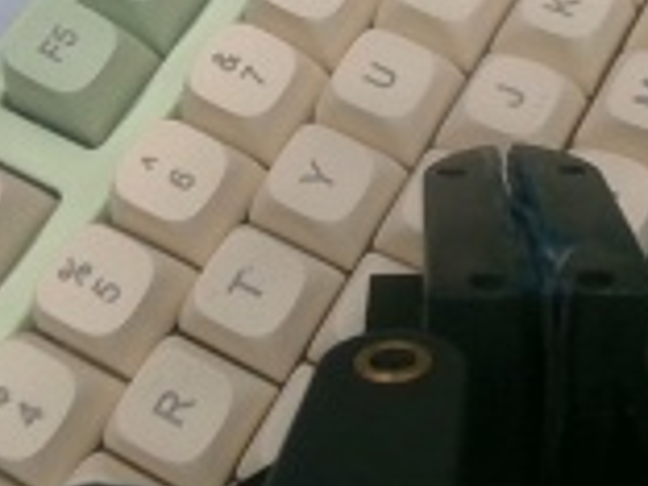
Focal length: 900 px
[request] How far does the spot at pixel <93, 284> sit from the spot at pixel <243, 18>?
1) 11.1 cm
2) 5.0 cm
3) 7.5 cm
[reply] 2
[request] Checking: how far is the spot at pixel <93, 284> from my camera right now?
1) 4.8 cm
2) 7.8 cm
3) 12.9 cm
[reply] 3
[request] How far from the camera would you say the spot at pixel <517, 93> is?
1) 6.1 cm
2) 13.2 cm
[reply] 2
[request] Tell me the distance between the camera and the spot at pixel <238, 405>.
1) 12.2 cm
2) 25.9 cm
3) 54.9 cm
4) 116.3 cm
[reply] 1
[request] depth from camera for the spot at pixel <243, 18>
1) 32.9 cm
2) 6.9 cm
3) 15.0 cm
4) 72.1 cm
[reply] 3
